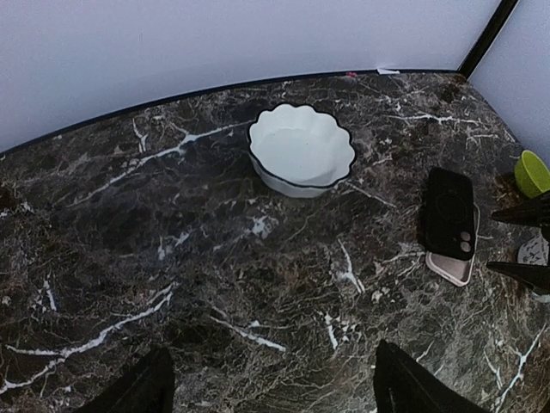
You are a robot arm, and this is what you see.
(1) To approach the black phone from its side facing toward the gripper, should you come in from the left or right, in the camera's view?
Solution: left
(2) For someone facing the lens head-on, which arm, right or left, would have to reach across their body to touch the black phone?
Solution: right
